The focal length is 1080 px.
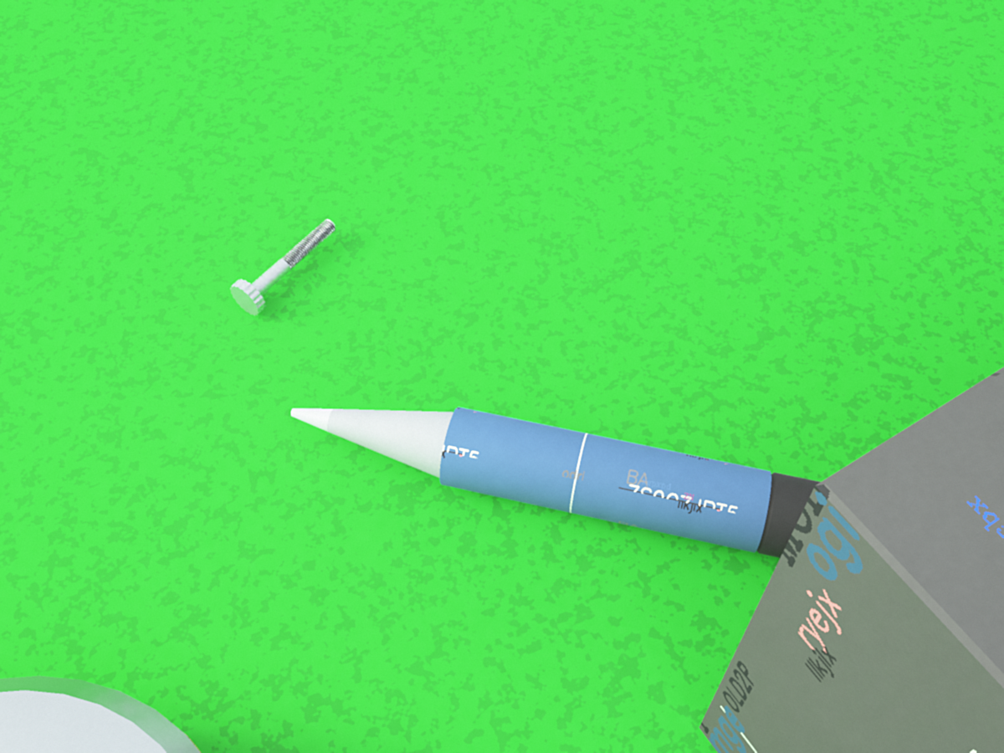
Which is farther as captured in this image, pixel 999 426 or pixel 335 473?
pixel 335 473

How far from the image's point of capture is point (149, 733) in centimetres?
17.8

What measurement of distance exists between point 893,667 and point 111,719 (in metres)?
0.124

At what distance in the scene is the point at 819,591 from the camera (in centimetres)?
14.6

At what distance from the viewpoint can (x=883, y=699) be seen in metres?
0.144

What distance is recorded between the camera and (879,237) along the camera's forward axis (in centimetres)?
29.0

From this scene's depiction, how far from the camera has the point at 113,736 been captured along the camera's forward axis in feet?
0.582

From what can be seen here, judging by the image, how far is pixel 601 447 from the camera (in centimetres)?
23.1

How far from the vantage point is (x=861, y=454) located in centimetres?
25.0

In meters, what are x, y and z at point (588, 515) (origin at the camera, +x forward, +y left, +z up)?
(0.234, -0.019, -0.030)

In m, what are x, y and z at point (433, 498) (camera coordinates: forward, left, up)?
(0.243, 0.015, -0.028)

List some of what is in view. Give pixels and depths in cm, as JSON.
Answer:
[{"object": "bolt", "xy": [278, 270], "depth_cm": 27.4}]

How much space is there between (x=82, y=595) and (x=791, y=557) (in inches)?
6.07

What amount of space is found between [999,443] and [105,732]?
5.68 inches

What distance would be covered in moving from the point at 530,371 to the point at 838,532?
13.6 cm

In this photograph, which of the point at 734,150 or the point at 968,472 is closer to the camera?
the point at 968,472

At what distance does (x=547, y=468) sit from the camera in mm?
229

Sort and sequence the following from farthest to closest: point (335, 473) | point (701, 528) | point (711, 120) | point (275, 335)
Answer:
point (711, 120), point (275, 335), point (335, 473), point (701, 528)
